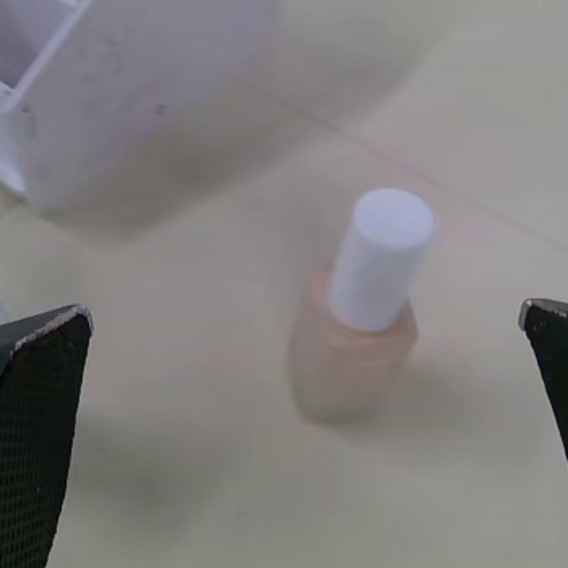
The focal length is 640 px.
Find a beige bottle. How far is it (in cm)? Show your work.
Location: (354, 336)
Endpoints: (308, 287), (416, 326)
Apparent span = sqrt((416 - 308)^2 + (326 - 287)^2) = 115 px
Actual span ≈ 3.8 cm
Depth = focal length * actual span / apparent span = 640 * 3.8 / 115 = 21.1 cm
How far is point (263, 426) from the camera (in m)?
0.253
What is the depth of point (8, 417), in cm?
6.9
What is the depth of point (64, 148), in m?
0.293
